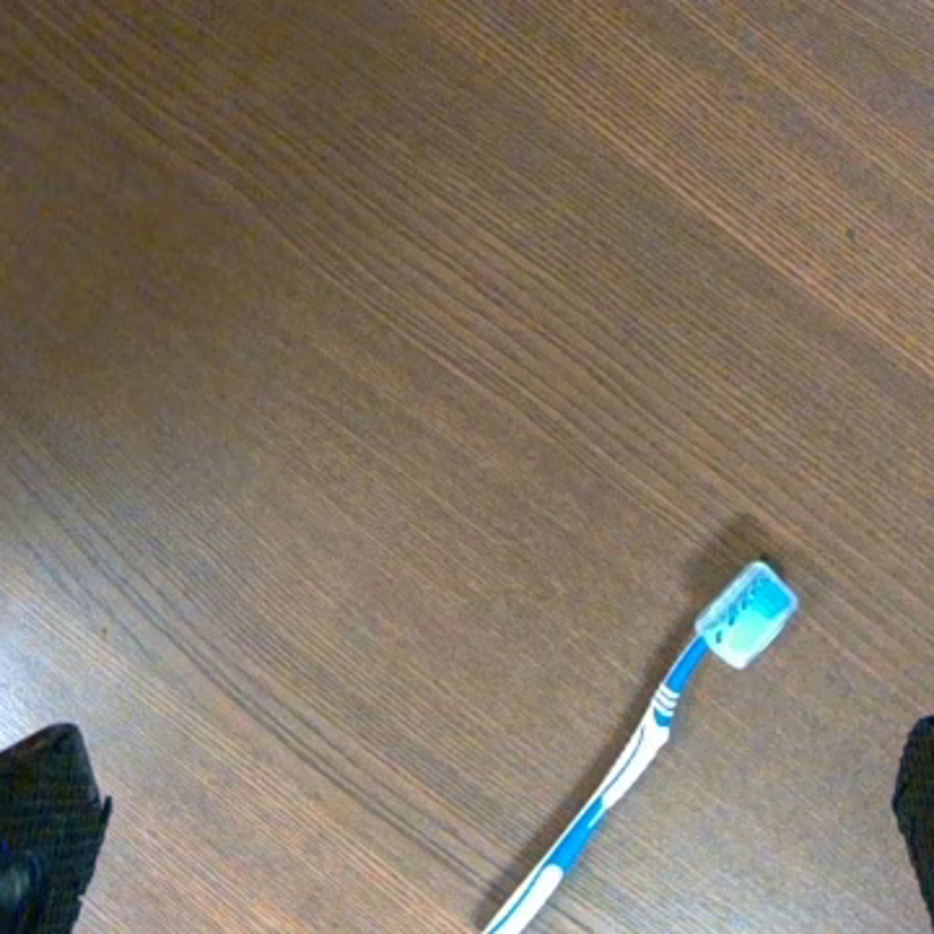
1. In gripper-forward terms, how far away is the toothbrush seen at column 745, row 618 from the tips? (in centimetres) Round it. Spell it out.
nineteen centimetres
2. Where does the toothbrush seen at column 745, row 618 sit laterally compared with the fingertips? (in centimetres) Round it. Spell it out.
right by nine centimetres
